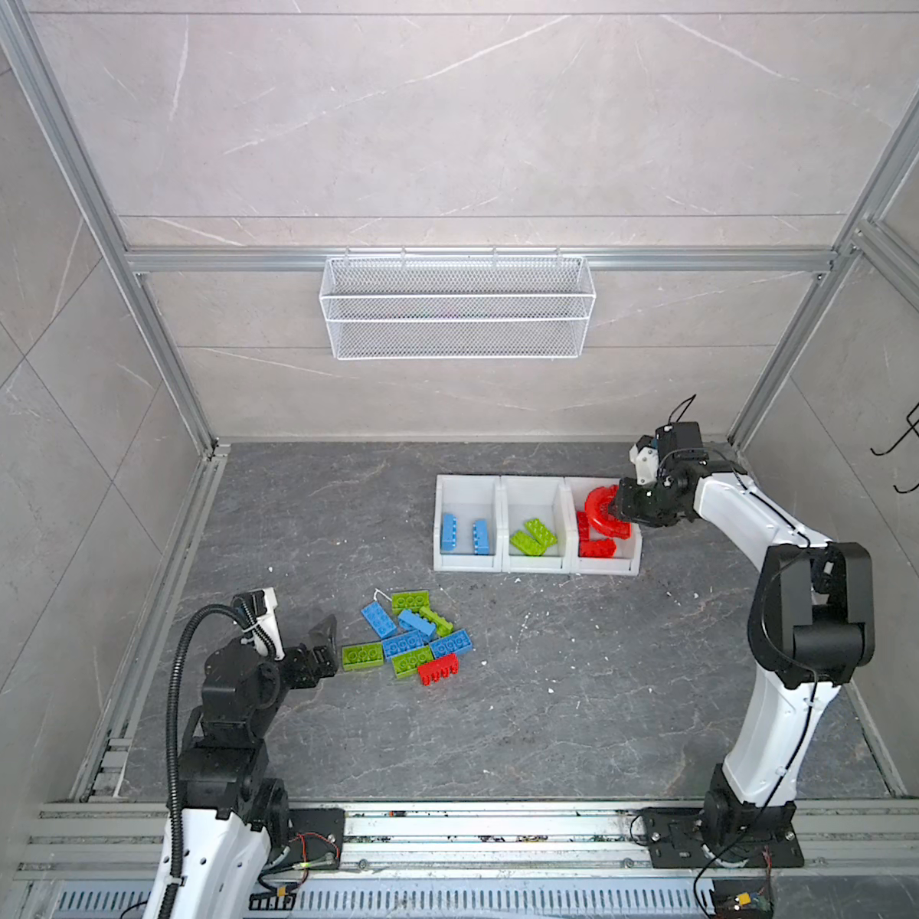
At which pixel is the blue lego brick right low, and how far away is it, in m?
(482, 537), 1.031 m
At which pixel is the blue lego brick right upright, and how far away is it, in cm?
(449, 522), 105.1 cm
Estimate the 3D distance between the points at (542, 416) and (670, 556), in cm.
39.6
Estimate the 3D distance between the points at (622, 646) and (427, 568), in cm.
36.1
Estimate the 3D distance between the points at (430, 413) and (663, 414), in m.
0.51
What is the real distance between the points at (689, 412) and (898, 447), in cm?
44.0
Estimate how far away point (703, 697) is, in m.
0.88
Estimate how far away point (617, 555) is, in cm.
104.9
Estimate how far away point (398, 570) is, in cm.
102.3
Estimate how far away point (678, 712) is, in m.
0.87
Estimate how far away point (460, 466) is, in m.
1.19
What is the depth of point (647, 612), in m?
0.97
